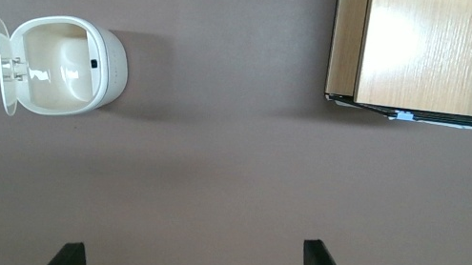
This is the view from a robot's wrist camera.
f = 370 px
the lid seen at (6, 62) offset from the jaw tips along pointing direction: 31.7 cm
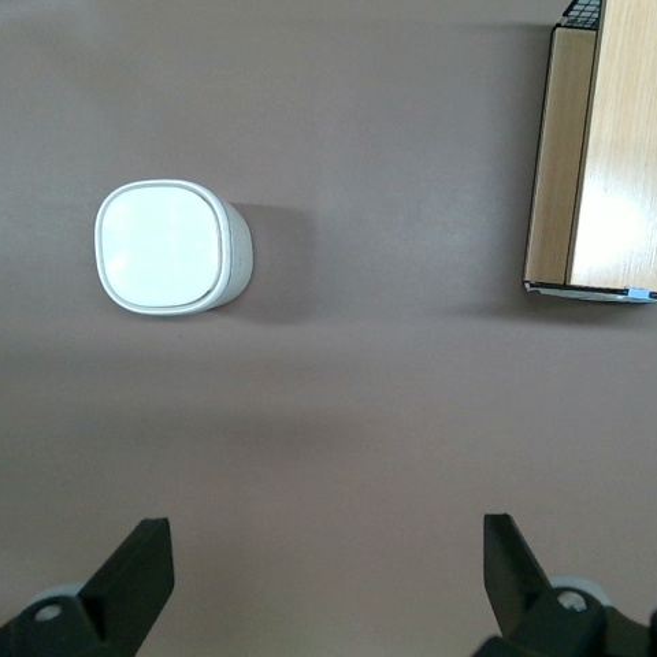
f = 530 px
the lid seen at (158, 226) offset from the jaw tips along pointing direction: 36.6 cm
